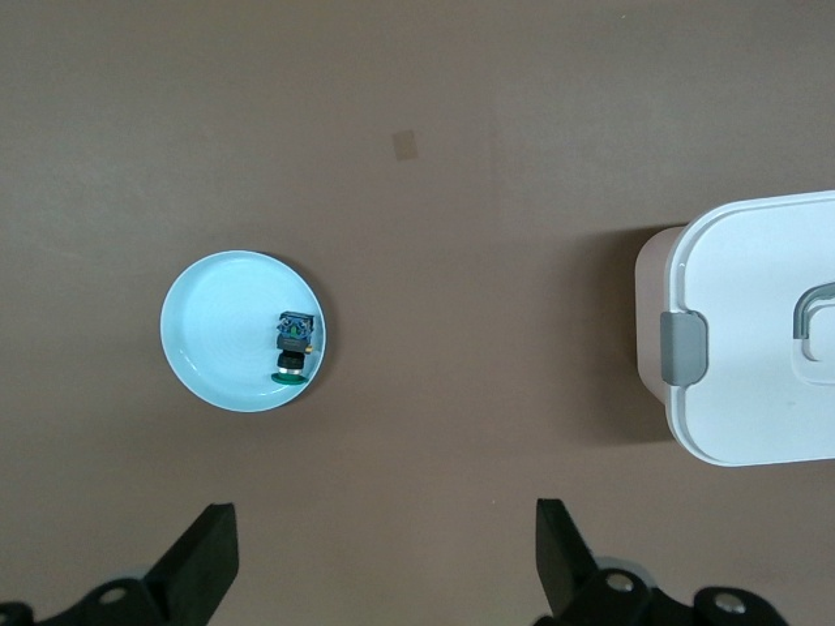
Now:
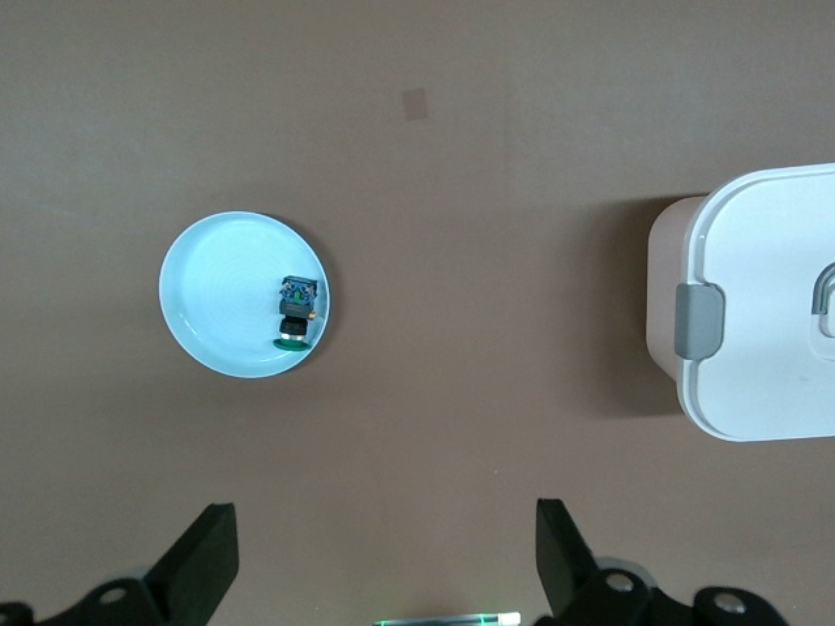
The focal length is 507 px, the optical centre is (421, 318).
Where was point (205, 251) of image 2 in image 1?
[205, 288]
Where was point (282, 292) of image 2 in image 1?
[279, 327]
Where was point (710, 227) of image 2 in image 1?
[689, 256]
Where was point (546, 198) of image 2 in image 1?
[533, 232]
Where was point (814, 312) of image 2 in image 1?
[796, 336]
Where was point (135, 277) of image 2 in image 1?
[137, 315]
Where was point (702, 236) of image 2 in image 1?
[682, 265]
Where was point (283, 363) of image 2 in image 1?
[281, 396]
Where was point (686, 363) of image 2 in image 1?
[674, 389]
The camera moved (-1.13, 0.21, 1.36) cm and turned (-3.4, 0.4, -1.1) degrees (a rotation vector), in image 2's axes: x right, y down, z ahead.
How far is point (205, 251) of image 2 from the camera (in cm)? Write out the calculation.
In image 1: (205, 288)
Lens distortion: small
With the camera's turn undone = (205, 288) rotated by (3.4, -0.4, 1.1) degrees = (201, 253)
Disparity in x = 201 - 205 = -4 px, too small to triangulate
Estimated depth ≈ 55.3 cm
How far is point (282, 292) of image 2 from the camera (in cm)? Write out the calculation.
In image 1: (279, 327)
Lens distortion: small
With the camera's turn undone = (279, 327) rotated by (3.4, -0.4, 1.1) degrees = (275, 294)
Disparity in x = 275 - 282 = -7 px, too small to triangulate
Estimated depth ≈ 54.0 cm
